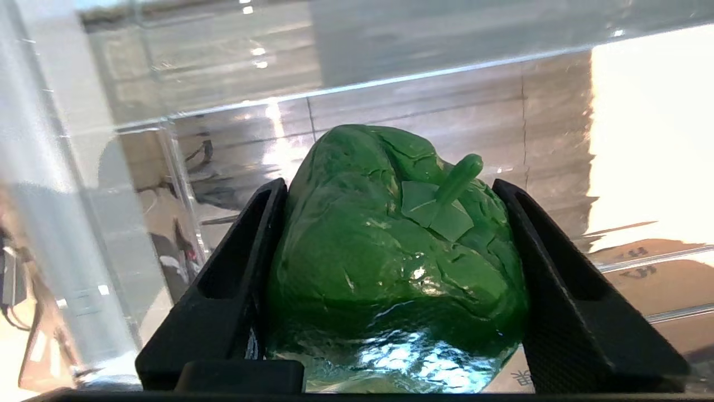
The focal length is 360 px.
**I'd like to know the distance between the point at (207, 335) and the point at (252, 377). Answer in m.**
About 0.015 m.

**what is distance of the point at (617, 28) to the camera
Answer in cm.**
About 23.9 cm.

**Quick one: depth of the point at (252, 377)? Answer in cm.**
About 5.8 cm.

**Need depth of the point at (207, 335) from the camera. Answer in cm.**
About 6.8 cm.

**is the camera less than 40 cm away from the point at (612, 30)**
Yes.

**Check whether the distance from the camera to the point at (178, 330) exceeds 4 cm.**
Yes.

